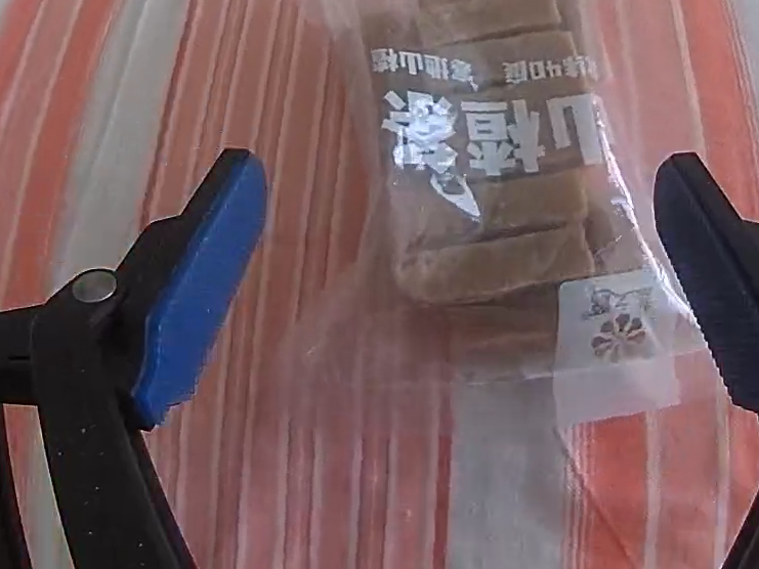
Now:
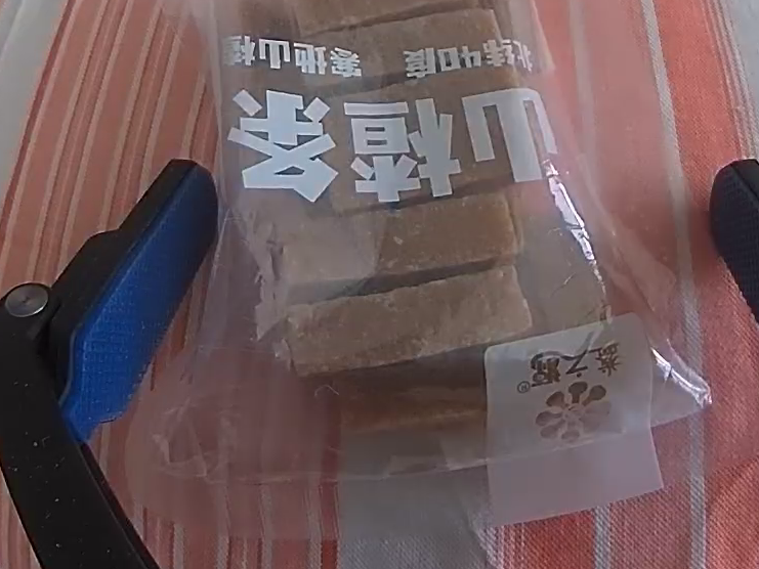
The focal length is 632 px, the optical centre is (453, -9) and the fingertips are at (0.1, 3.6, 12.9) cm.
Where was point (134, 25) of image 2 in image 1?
[254, 35]
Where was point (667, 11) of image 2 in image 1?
[694, 27]
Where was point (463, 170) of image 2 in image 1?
[547, 153]
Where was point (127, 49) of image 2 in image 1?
[251, 56]
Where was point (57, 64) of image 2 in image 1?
[185, 70]
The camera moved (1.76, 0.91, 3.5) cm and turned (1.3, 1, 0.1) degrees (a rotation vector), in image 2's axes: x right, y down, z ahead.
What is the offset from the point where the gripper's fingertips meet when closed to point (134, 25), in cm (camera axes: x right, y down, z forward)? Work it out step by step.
In image 1: (254, 35)
Lens distortion: too large to triangulate
Depth ~ 14.2 cm
Right of the camera ~ -7.9 cm
Down from the camera ~ 0.8 cm
From the fingertips = (right, down, depth) - fingertips = (-7.9, 0.8, 14.2) - (0.1, 3.6, 12.9) = (-8.0, -2.8, 1.3) cm
Between the fingers? no
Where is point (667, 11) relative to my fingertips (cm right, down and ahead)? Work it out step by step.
In image 1: (694, 27)
Lens distortion: small
Corrected for the turn = (694, 27) rotated by (-1.3, -1, -0.1) degrees = (682, 41)
Parallax in y = 41 - 11 = 30 px
Pixels from centre = 41 - (-9) = 50 px
Depth = (focal length * move down - pixels from centre * move ahead) / parallax = (632 * 0.91 - 50 * 3.5) / 30 = (575.12 - 175) / 30 = 400.12 / 30 = 13.3 cm
Right of the camera ~ 4.7 cm
Down from the camera ~ 0.5 cm
From the fingertips = (right, down, depth) - fingertips = (4.7, 0.5, 13.3) - (0.1, 3.6, 12.9) = (4.6, -3.1, 0.4) cm
Between the fingers? no
